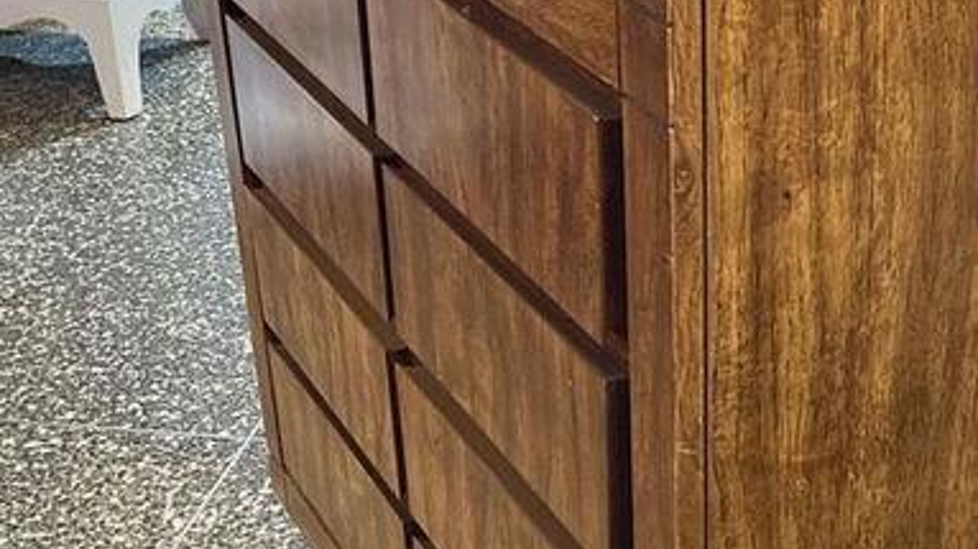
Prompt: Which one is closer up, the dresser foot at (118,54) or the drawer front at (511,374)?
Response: the drawer front

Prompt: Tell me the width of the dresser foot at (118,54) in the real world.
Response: 69 mm

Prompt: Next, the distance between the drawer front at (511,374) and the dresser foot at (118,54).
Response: 2081 mm

